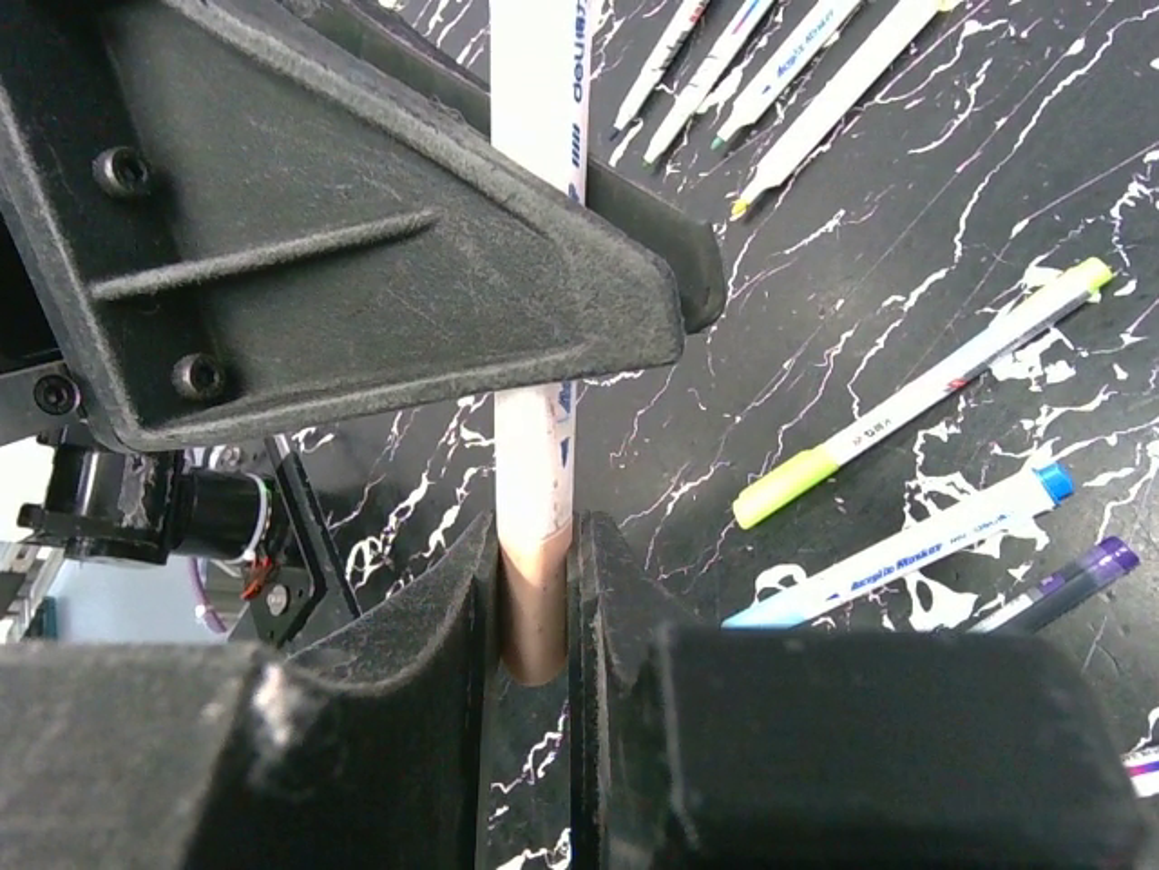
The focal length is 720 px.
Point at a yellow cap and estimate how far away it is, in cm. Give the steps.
Location: (810, 466)
Edge pixels: (736, 515), (828, 455)
Span in pixels = √((828 − 736)² + (515 − 455)²) = 110 px
True span ≈ 4.0 cm
Depth = focal length × true span / span in pixels = 720 × 4.0 / 110 = 26.2 cm
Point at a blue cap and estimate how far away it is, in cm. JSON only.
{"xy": [1056, 481], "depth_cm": 20.8}
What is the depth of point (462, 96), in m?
0.107
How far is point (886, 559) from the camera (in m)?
0.232
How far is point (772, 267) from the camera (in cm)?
29.6
